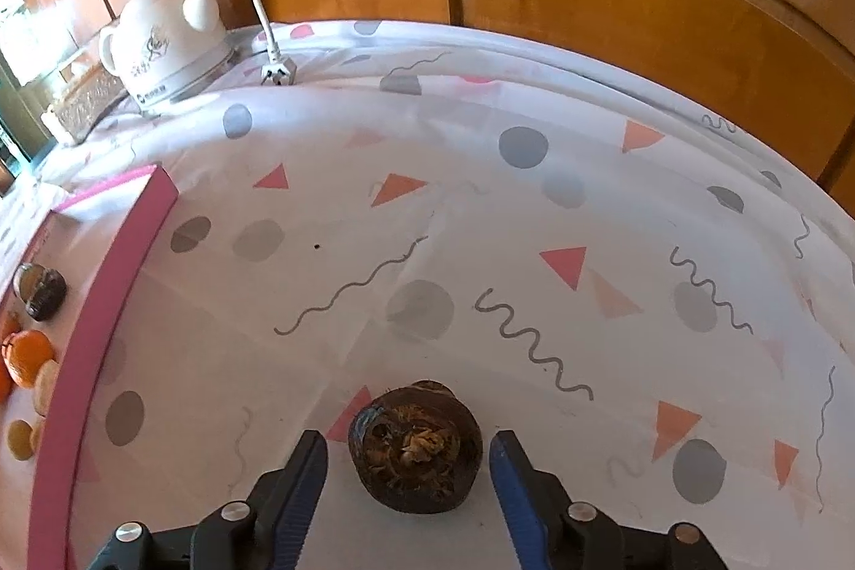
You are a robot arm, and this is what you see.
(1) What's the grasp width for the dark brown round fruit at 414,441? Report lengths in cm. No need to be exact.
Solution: around 5 centimetres
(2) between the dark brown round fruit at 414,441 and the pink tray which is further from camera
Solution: the pink tray
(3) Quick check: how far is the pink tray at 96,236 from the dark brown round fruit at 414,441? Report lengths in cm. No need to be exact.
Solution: around 31 centimetres
